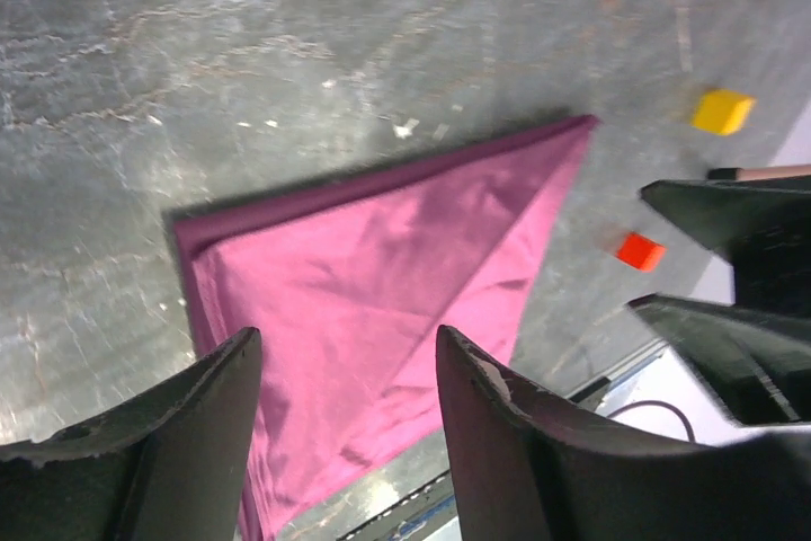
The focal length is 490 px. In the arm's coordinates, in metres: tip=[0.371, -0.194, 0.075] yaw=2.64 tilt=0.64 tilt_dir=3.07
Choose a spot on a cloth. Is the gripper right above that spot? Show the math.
Cloth: at (349, 264)
Where the gripper would land: (261, 247)
Gap right in the picture ≈ 0.044 m
Gap up in the picture ≈ -0.028 m
Picture right, in the arm's axes = (cos(yaw), sin(yaw)) = (cos(2.64), sin(2.64)) = (-0.877, 0.481)
Picture up, in the arm's axes = (-sin(yaw), cos(yaw)) = (-0.481, -0.877)
Move = gap right × picture right + gap up × picture up = 0.044 × (-0.877, 0.481) + (-0.028) × (-0.481, -0.877) = (-0.025, 0.046) m
New position = tip + move = (0.371, -0.194) + (-0.025, 0.046) = (0.346, -0.148) m
Distance to move = √((-0.025)² + 0.046²) = 0.052 m
Lined up (within 0.02 m)? 0.052 ≥ 0.02, so no
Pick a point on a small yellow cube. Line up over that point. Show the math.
Small yellow cube: at (724, 107)
Where the gripper would land: (261, 247)
Gap right in the picture ≈ 0.382 m
Gap up in the picture ≈ -0.015 m (as if seen from straight overhead; perspective puts the point's pixel above the landing spot)
Picture right, in the arm's axes = (cos(yaw), sin(yaw)) = (cos(2.64), sin(2.64)) = (-0.877, 0.481)
Picture up, in the arm's axes = (-sin(yaw), cos(yaw)) = (-0.481, -0.877)
Move = gap right × picture right + gap up × picture up = 0.382 × (-0.877, 0.481) + (-0.015) × (-0.481, -0.877) = (-0.328, 0.197) m
New position = tip + move = (0.371, -0.194) + (-0.328, 0.197) = (0.043, 0.003) m
Distance to move = √((-0.328)² + 0.197²) = 0.383 m
Lined up before moving (within 0.02 m)? 0.383 ≥ 0.02, so no
